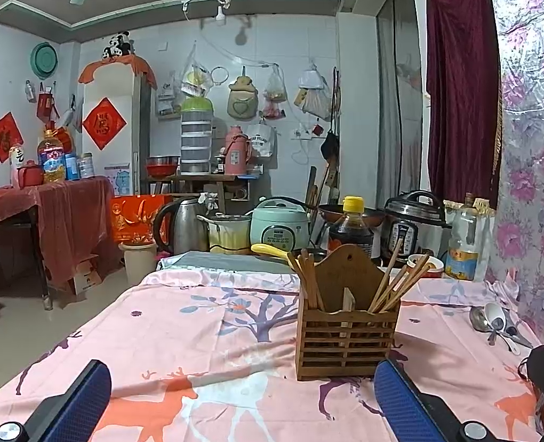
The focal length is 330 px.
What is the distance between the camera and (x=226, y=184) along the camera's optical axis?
241.0 centimetres

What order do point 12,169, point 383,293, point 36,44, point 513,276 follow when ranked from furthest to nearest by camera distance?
point 36,44 → point 12,169 → point 513,276 → point 383,293

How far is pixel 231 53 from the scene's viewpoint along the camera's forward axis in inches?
101.67

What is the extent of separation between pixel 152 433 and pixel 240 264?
69.9 cm

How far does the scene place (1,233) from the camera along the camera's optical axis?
5.924 feet

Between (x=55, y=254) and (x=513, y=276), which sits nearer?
(x=513, y=276)

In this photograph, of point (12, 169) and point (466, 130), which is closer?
point (466, 130)

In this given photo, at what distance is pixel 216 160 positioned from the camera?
8.232 feet

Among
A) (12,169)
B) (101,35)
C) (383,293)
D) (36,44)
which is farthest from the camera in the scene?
(101,35)

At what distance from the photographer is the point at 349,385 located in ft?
1.407

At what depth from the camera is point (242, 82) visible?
8.488 feet

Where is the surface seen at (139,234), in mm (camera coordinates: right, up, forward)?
(-910, -79, 2134)

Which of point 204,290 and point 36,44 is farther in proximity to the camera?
point 36,44

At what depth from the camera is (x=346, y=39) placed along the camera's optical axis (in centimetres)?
232.6

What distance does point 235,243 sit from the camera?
117.0cm

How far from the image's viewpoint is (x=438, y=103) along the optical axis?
47.03 inches

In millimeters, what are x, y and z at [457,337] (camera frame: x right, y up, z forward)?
(391, -223, 569)

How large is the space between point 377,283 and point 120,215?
6.773 ft

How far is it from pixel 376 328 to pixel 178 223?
3.029 feet

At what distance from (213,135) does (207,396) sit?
2466 mm

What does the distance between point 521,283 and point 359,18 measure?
2.419 meters

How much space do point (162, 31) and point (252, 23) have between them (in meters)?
0.816

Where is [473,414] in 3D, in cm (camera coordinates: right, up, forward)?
(29.9, -25.9, 34.4)
